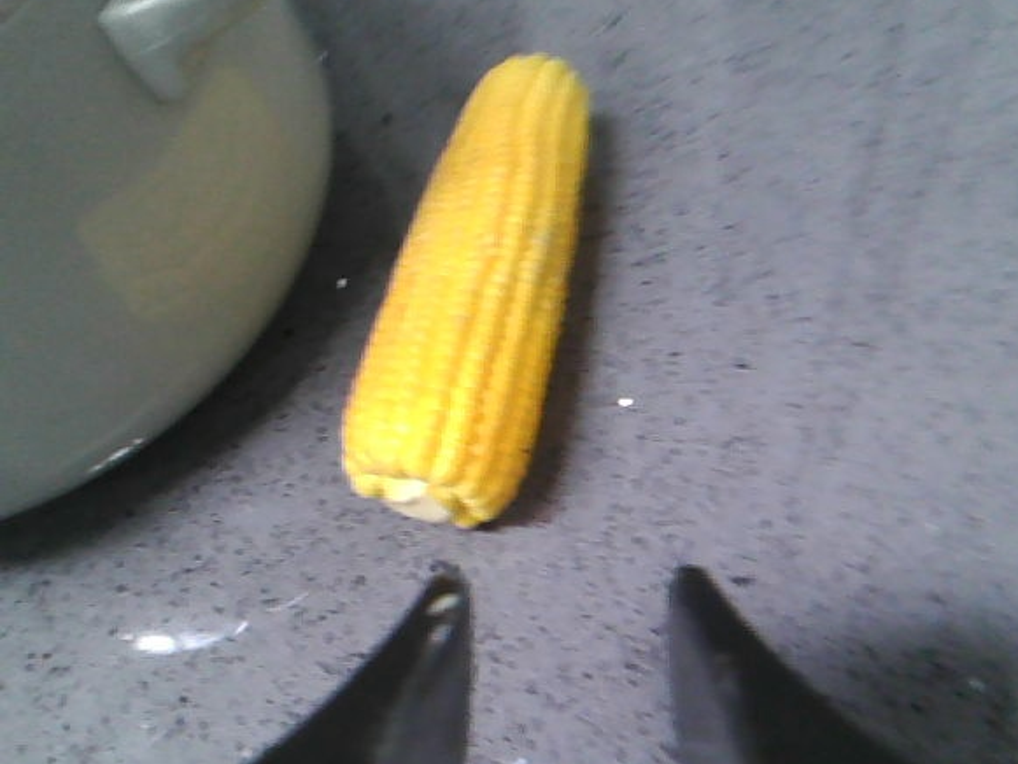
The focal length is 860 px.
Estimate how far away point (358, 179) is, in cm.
31.2
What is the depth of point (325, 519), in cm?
25.3
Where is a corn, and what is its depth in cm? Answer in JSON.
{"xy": [442, 416], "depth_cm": 21.4}
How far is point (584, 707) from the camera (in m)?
0.220
